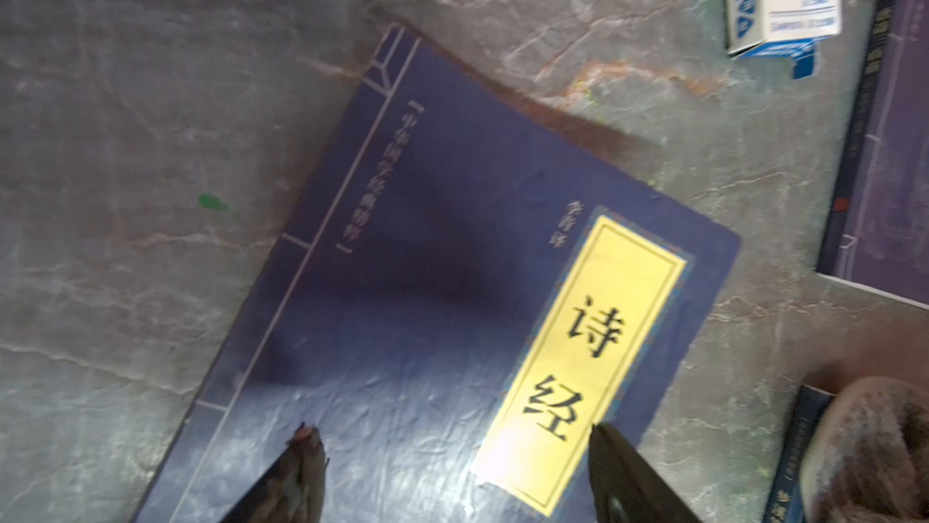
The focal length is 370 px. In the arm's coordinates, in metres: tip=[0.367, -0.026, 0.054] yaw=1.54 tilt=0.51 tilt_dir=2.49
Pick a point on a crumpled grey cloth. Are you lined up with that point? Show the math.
Crumpled grey cloth: pixel (893, 466)
Where the gripper would land: (433, 398)
Offset right in the picture ≈ 0.245 m
Offset up in the picture ≈ -0.070 m
Picture right, in the arm's axes = (cos(yaw), sin(yaw)) = (cos(1.54), sin(1.54)) = (0.031, 1.000)
Picture up, in the arm's axes = (-sin(yaw), cos(yaw)) = (-1.000, 0.031)
Move = offset right × picture right + offset up × picture up = 0.245 × (0.031, 1.000) + (-0.070) × (-1.000, 0.031) = (0.078, 0.243) m
Target = tip + move = (0.367, -0.026) + (0.078, 0.243) = (0.445, 0.217) m
Distance to move = √(0.078² + 0.243²) = 0.255 m
Lined up (within 0.02 m)? 0.255 ≥ 0.02, so no
